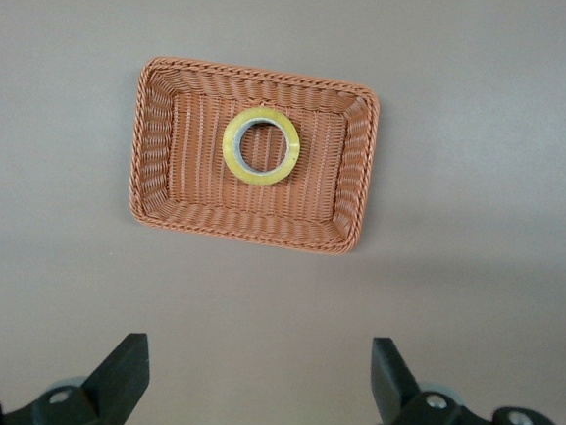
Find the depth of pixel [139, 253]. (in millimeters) About 636 millimeters.
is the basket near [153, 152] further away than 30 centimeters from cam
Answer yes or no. Yes.
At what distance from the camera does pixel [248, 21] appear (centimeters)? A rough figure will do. About 58 centimeters.
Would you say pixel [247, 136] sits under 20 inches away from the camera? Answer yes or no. No.
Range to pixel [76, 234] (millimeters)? About 635 millimeters.
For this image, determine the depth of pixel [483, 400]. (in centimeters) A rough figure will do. About 65 centimeters.
